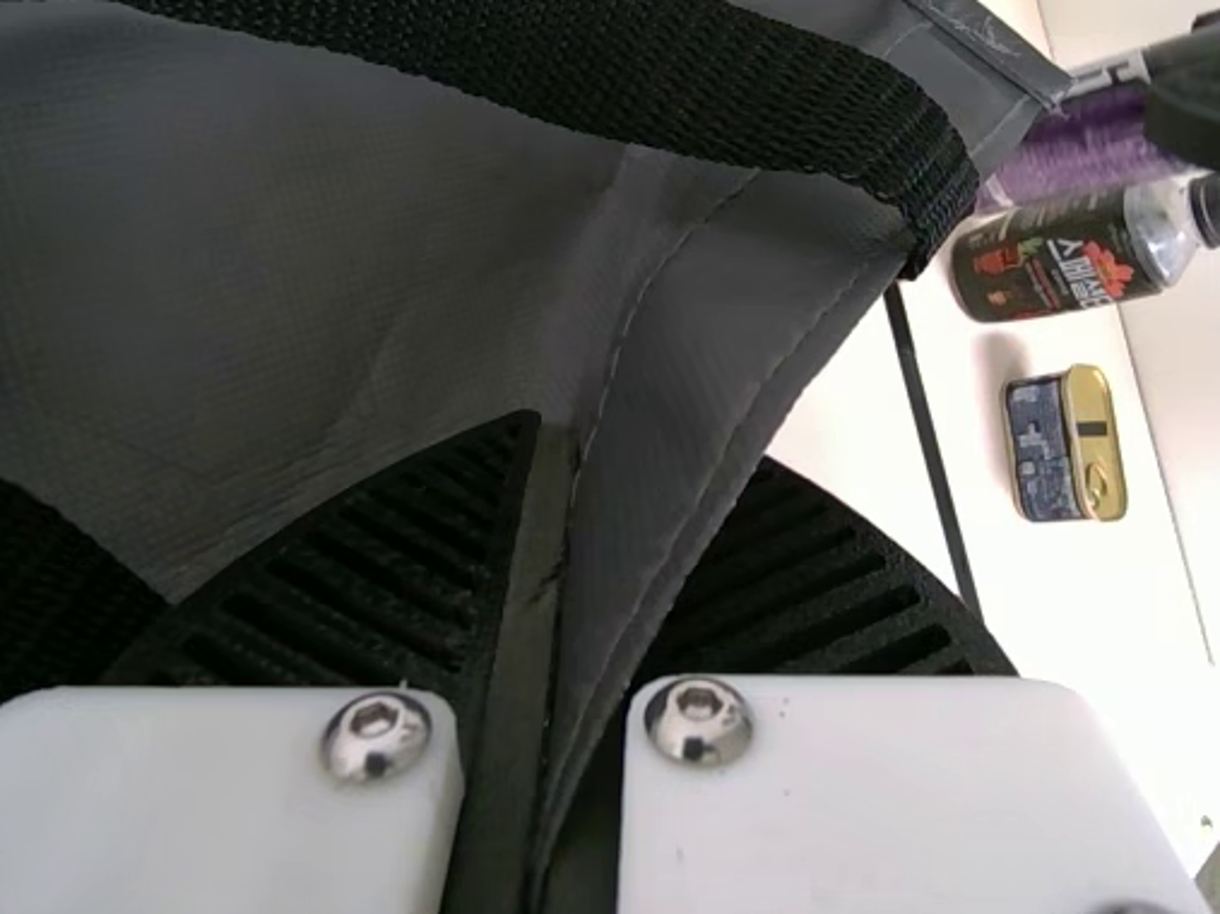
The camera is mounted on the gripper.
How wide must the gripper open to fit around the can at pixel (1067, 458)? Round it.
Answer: around 0.07 metres
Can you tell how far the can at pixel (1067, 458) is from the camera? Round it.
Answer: around 0.57 metres
